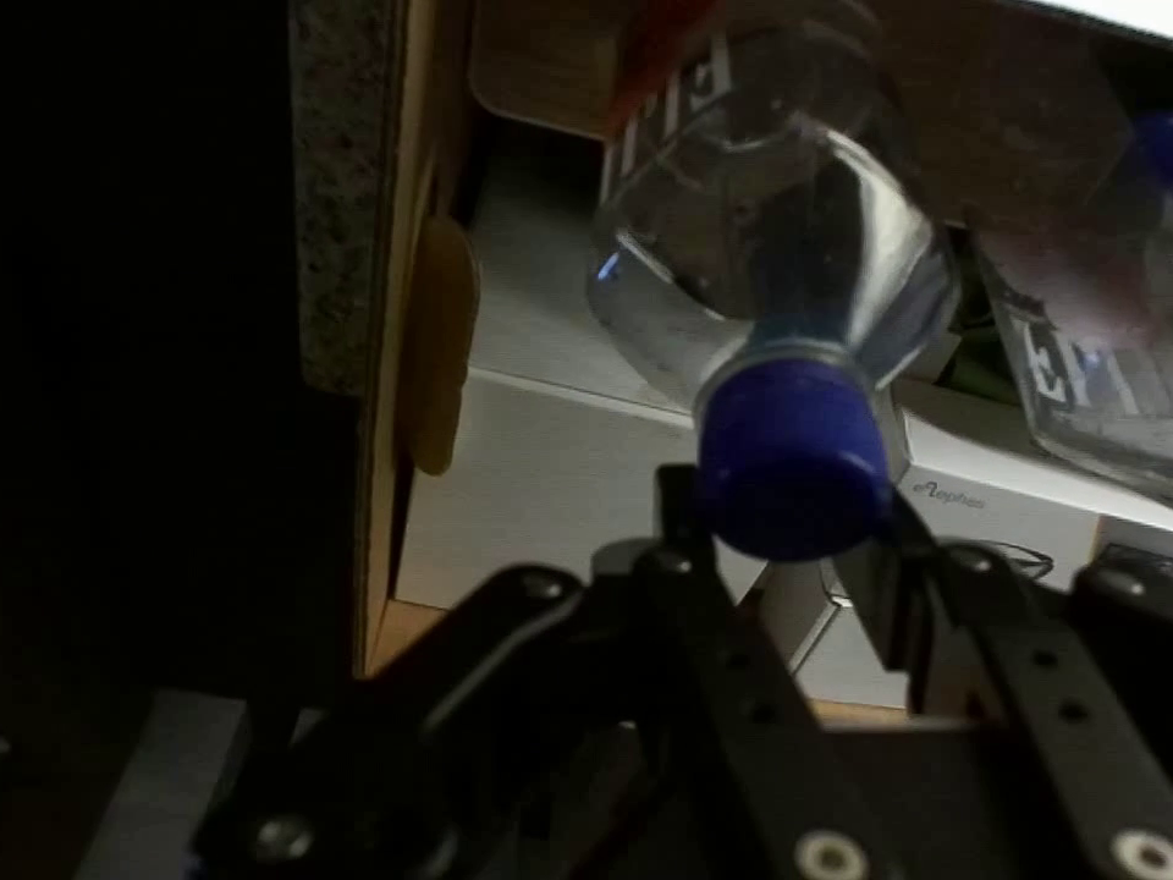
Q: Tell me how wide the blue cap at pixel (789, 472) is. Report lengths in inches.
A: It's about 1.3 inches across.
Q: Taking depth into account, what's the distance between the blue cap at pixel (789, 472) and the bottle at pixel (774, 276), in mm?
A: Approximately 49 millimetres.
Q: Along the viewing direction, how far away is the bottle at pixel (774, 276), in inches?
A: Close to 7.1 inches.
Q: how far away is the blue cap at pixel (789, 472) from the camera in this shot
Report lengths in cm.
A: Close to 15.0 centimetres.
